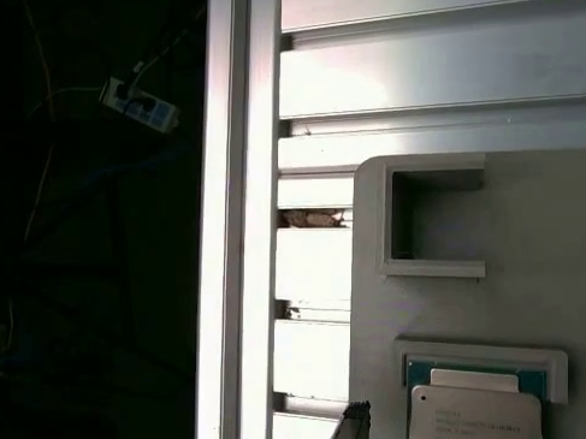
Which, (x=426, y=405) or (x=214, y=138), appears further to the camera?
(x=214, y=138)

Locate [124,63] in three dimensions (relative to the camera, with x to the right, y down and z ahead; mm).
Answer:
(-393, -364, 1127)

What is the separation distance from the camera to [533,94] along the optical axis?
17.8 cm

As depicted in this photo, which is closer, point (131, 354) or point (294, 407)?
point (294, 407)

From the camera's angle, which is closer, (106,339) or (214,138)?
(214,138)

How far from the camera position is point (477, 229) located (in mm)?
173

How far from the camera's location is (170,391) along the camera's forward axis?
1011 millimetres

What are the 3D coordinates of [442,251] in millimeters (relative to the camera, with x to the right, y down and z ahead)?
(55, 12, 176)

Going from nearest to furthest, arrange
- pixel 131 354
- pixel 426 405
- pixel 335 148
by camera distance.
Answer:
pixel 426 405
pixel 335 148
pixel 131 354

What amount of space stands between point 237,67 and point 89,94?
1.077m

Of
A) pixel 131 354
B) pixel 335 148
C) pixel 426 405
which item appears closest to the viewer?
pixel 426 405

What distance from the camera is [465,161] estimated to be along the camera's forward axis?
0.472ft

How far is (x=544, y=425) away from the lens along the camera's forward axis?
0.159 m

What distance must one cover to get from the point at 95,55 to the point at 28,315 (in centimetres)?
65.5

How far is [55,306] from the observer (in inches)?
44.37

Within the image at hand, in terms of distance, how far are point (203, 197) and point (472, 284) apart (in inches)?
4.55

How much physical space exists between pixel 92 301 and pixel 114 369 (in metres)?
0.167

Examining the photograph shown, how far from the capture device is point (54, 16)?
1218 millimetres

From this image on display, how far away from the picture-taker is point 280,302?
201 millimetres

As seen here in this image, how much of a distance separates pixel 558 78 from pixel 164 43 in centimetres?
105.4

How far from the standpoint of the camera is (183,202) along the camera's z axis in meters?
1.039

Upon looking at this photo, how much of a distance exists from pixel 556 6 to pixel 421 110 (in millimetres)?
60

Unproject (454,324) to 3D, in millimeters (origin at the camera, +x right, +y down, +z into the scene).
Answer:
(58, 38, 171)
